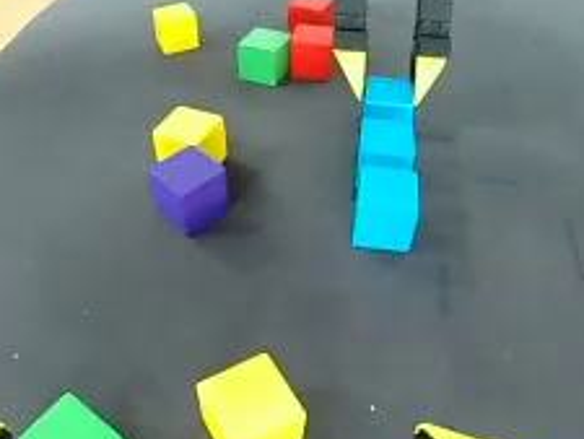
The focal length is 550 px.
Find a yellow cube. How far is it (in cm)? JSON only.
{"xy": [253, 414], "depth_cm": 18.6}
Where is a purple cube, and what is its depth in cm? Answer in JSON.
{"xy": [190, 183], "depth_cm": 27.3}
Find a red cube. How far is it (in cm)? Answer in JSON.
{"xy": [310, 40], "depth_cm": 37.5}
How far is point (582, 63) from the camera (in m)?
0.405
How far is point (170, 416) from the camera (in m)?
0.221
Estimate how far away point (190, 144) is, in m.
0.298
